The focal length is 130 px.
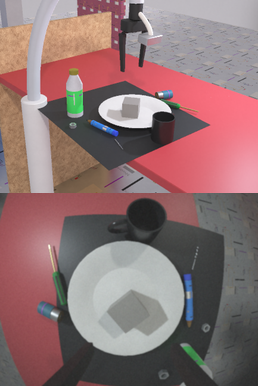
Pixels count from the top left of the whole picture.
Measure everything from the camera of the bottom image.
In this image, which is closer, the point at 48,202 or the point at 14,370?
the point at 48,202

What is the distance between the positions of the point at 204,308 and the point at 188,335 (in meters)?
0.078

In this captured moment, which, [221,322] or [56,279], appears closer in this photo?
[56,279]

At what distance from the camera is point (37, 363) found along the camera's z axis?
30.0 cm

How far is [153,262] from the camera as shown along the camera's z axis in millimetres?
252

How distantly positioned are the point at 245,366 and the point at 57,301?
2444 millimetres

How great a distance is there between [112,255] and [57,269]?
0.138m

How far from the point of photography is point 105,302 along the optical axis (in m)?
0.272

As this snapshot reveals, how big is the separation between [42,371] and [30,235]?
434 millimetres

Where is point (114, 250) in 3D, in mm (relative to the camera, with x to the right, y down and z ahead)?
(-28, -77, 247)

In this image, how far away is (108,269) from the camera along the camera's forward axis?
26.3 centimetres

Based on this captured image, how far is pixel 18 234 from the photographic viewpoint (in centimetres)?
25.6

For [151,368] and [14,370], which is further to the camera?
[14,370]

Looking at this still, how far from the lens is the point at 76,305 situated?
259 millimetres

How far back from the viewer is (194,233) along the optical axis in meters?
0.259

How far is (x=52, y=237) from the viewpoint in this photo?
260 mm

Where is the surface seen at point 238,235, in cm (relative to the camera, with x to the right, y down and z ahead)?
(119.0, -59.0, 94.7)
